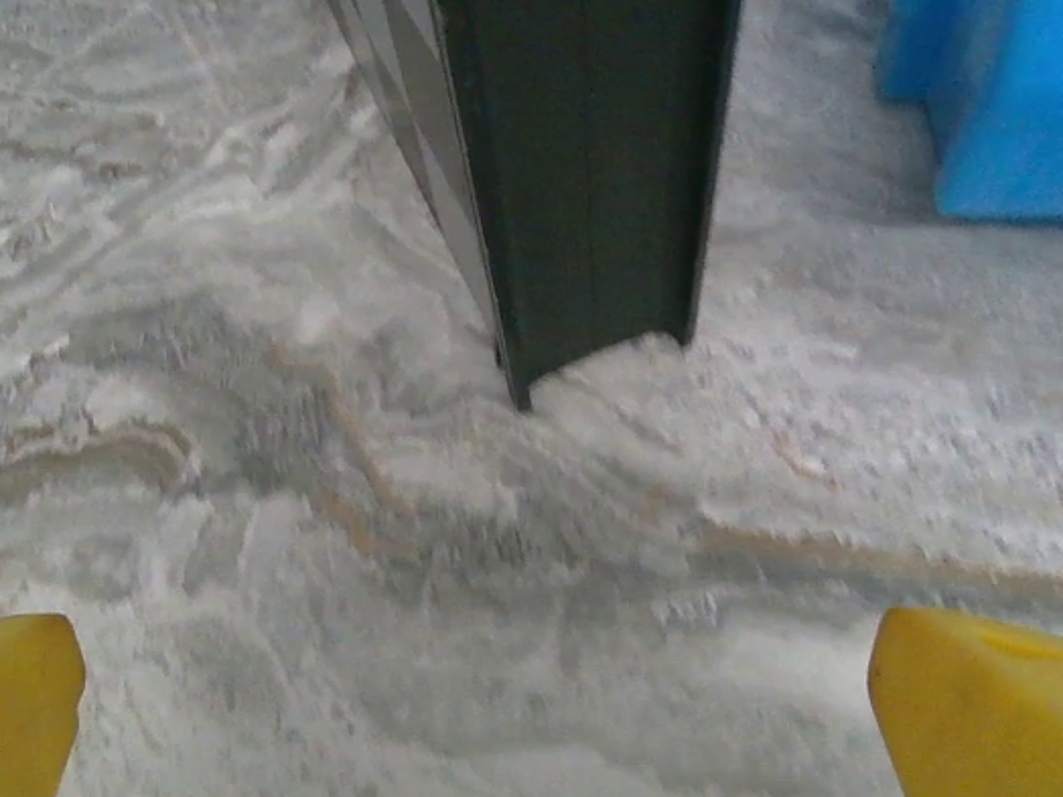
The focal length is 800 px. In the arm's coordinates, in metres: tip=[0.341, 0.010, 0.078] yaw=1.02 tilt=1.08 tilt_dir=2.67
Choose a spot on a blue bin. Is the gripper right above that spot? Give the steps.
Blue bin: pixel (990, 37)
Where the gripper would land: (518, 752)
Offset right in the picture ≈ 0.098 m
Offset up in the picture ≈ 0.107 m
Picture right, in the arm's axes = (cos(yaw), sin(yaw)) = (cos(1.02), sin(1.02)) = (0.523, 0.852)
Picture up, in the arm's axes = (-sin(yaw), cos(yaw)) = (-0.852, 0.523)
Move = offset right × picture right + offset up × picture up = 0.098 × (0.523, 0.852) + 0.107 × (-0.852, 0.523) = (-0.040, 0.139) m
Target = tip + move = (0.341, 0.010) + (-0.040, 0.139) = (0.301, 0.149) m
Distance to move = √((-0.040)² + 0.139²) = 0.145 m
Lined up (within 0.02 m)? 0.145 ≥ 0.02, so no
